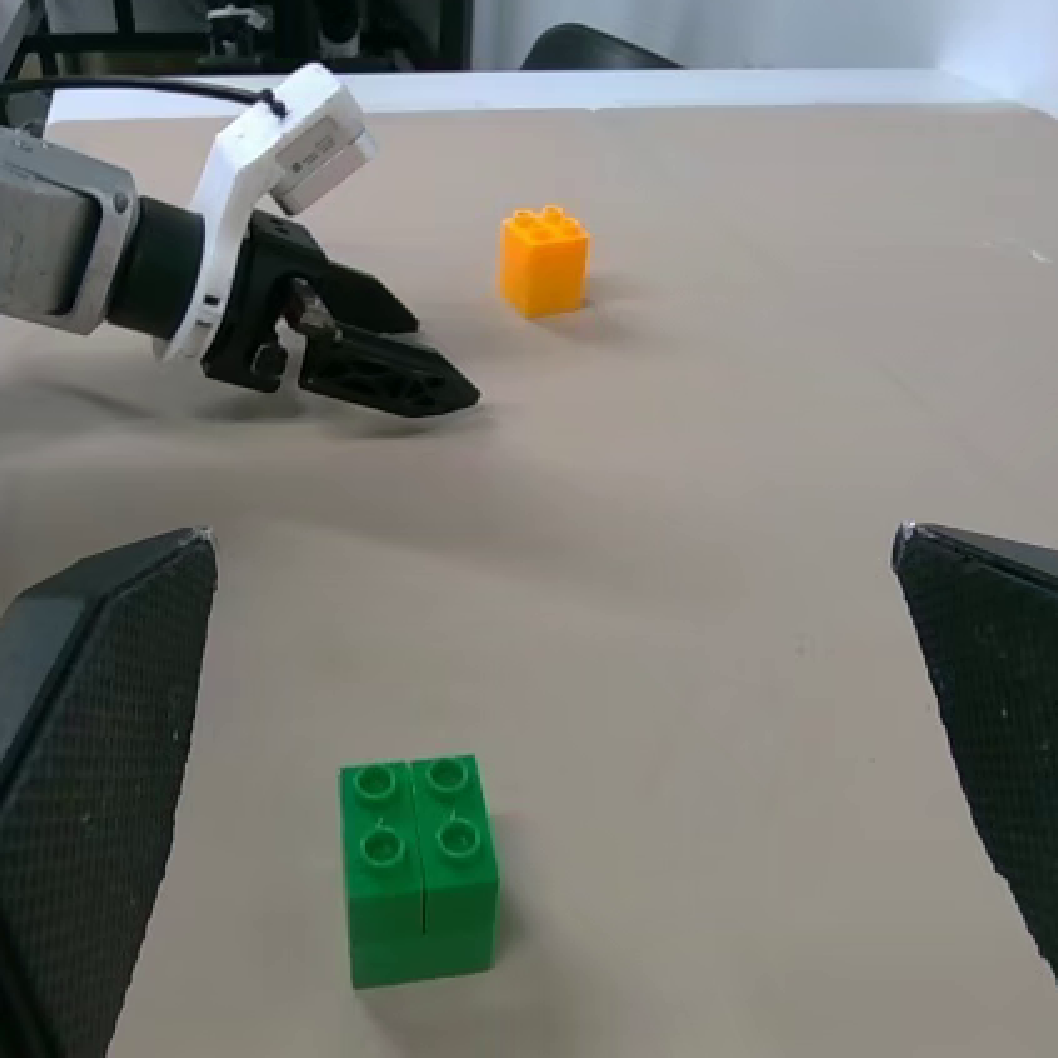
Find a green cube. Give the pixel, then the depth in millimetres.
(418, 866), 194 millimeters
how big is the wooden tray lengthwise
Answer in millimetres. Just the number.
Not in this picture.
